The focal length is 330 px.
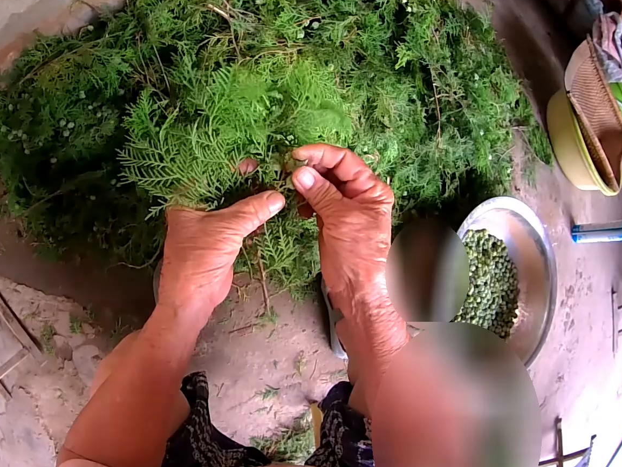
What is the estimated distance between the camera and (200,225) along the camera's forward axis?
22.4 centimetres

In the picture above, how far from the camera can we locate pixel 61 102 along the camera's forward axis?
1.600 feet

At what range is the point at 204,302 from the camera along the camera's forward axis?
9.06 inches

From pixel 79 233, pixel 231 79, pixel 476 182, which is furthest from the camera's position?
pixel 476 182

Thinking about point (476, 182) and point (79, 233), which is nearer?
point (79, 233)

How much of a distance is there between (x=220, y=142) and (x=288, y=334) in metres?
0.572

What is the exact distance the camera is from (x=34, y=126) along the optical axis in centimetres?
46.6

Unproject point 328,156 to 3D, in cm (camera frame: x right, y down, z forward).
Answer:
(1.5, -5.8, 25.1)

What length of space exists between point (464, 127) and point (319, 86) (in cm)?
37.1

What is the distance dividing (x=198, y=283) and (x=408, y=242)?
0.747m

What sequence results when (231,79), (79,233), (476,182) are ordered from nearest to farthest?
(231,79), (79,233), (476,182)

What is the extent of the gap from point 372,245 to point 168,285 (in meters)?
0.150

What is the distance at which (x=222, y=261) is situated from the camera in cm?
22.9

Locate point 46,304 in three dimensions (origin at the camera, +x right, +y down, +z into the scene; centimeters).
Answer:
(-63.8, 18.0, 60.9)

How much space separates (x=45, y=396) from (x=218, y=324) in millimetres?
542

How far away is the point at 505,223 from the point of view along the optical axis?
0.787 meters

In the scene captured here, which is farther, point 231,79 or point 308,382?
point 308,382

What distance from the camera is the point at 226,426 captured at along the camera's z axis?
0.683 metres

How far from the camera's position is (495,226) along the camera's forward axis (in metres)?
0.824

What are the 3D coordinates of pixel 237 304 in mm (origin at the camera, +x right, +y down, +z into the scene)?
(-162, 159, 717)

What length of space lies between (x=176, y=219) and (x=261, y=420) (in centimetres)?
65.7

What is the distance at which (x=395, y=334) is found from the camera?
250 millimetres
